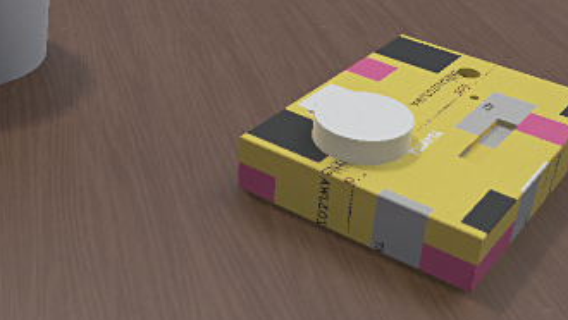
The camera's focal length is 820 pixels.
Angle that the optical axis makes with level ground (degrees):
32
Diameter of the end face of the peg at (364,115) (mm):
42
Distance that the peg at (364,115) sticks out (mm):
11
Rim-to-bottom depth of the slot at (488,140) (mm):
3
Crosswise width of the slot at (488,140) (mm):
10
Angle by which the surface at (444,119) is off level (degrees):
0
